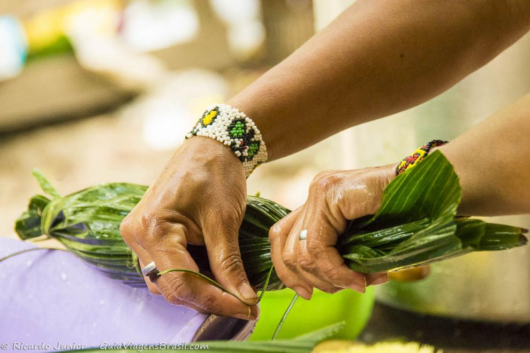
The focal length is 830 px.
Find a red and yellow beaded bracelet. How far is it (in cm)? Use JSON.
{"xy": [417, 155], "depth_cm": 59.0}
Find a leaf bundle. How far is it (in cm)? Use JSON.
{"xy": [360, 245], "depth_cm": 59.1}
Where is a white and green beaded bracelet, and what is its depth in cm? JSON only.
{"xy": [233, 134], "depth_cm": 69.9}
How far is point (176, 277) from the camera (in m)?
0.628
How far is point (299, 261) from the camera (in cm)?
60.1
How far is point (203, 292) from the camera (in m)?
0.624
